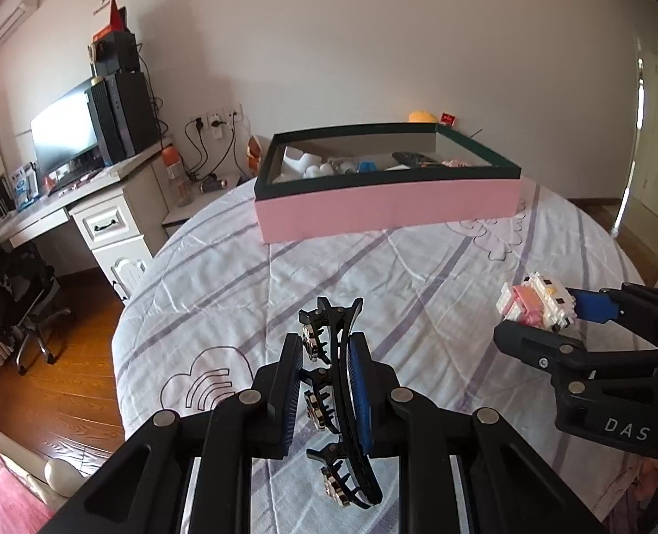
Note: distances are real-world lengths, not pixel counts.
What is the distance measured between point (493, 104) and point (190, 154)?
164.8cm

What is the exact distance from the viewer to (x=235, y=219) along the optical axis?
1.019 ft

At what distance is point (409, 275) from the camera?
0.214 metres

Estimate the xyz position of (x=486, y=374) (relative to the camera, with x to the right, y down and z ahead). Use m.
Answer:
(0.090, 0.061, 0.137)

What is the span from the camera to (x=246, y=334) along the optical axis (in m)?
0.179

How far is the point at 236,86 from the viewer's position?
1.056 m

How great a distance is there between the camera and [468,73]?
111.0cm

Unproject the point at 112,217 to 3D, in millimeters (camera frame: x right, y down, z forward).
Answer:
(-766, -179, 786)

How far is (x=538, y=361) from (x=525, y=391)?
37 millimetres

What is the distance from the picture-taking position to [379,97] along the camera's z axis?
3.864 feet

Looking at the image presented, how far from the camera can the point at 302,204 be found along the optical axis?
248mm

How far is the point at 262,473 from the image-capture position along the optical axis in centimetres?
10.8

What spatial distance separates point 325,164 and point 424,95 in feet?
4.189

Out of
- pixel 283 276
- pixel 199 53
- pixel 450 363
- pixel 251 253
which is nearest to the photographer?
pixel 450 363

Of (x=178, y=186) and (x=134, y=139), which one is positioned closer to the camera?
(x=134, y=139)

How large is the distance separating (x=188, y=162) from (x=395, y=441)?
1471mm

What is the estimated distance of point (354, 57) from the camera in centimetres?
104.4

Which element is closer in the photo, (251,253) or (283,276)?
(283,276)

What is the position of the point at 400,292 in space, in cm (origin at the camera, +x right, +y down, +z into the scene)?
(5.1, 1.8, 19.9)

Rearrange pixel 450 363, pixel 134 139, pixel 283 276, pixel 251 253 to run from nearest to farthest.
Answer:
pixel 450 363 → pixel 283 276 → pixel 251 253 → pixel 134 139

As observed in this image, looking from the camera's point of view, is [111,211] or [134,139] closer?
[111,211]

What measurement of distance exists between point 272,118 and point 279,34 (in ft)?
1.373

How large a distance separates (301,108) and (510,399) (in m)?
1.340
